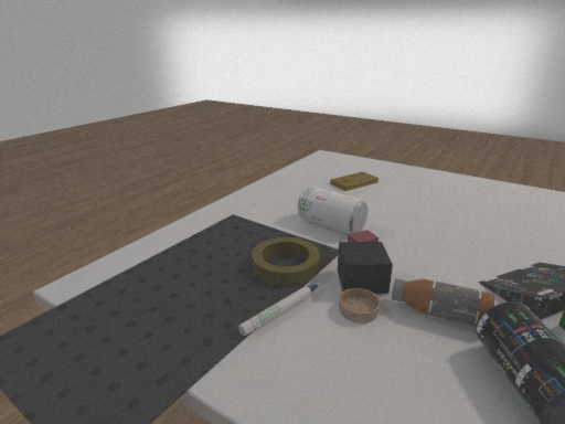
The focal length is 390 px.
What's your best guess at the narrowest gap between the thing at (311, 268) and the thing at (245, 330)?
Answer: 2.0 cm.
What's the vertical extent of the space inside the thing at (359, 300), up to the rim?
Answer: 1.3 cm.
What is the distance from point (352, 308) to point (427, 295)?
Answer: 9.8 cm.
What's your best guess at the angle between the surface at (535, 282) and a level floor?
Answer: 20 degrees.
